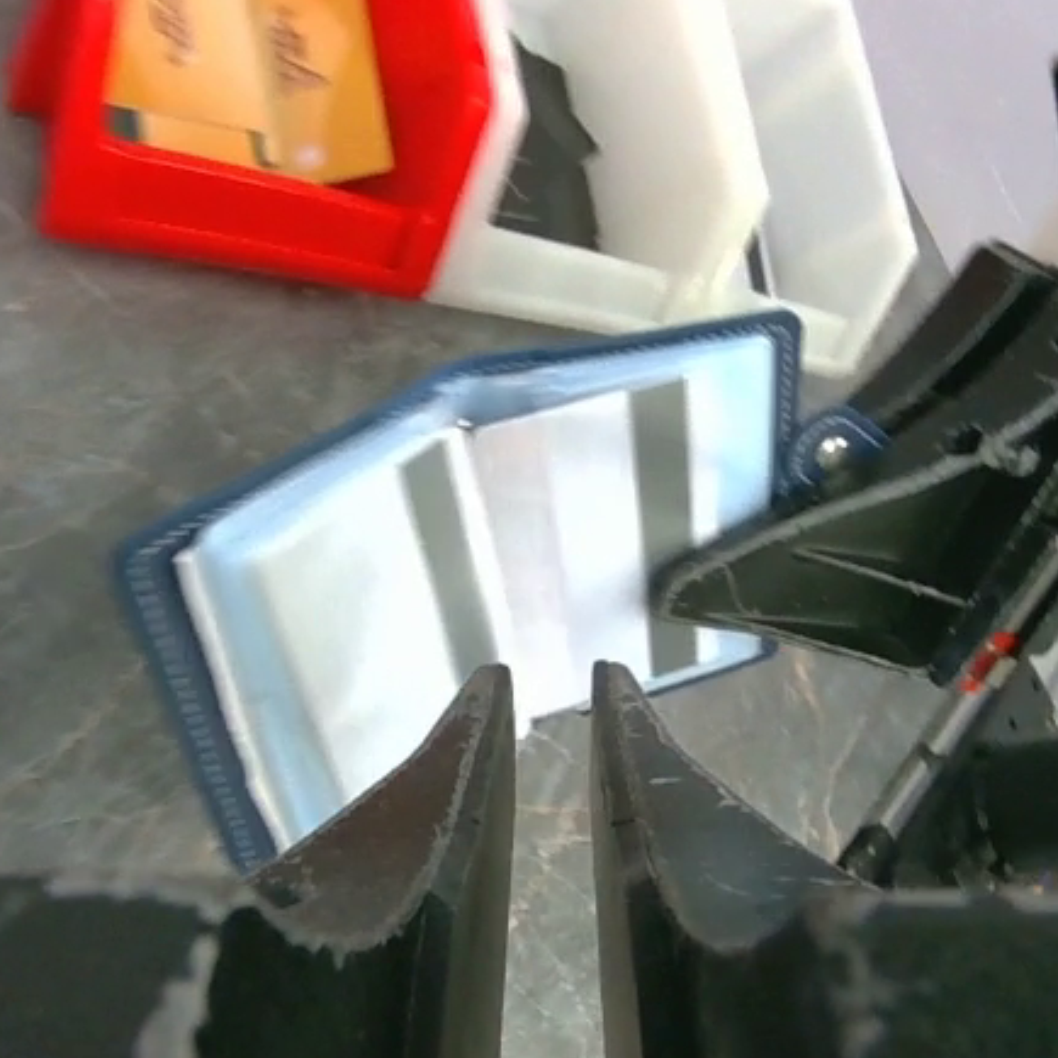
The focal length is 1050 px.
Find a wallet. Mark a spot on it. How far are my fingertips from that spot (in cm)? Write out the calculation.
Where the fingertips would meet: pixel (550, 689), depth ~ 14.9 cm
Wallet: pixel (443, 548), depth ~ 22.0 cm
Ahead = object depth - fingertip depth = 22.0 - 14.9 = 7.1 cm
Right of the fingertips ~ -2.3 cm
Down from the fingertips ~ -2.0 cm
Straight-line distance = sqrt(ahead**2 + right**2 + down**2) = sqrt(7.1**2 + (-2.3)**2 + (-2.0)**2) = 7.7 cm
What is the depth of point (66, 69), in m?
0.26
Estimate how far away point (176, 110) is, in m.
0.32
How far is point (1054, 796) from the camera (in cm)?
47.5
